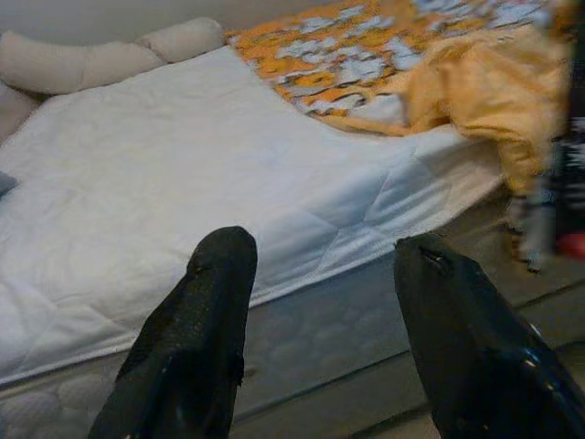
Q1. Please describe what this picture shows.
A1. The picture shows a bed with a white surface and a patterned cover pushed to one side, viewed from behind two dark gripper fingers.

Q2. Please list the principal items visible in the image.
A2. Mattress, patterned blanket, rolled beige cushions, dark gripper fingers

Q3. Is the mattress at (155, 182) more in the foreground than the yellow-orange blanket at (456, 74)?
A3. No

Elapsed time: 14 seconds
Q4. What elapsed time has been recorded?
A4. The recorded elapsed time is 14 seconds.

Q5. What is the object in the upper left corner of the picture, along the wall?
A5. It is a long, beige, padded roll resembling a bolster or cushion.

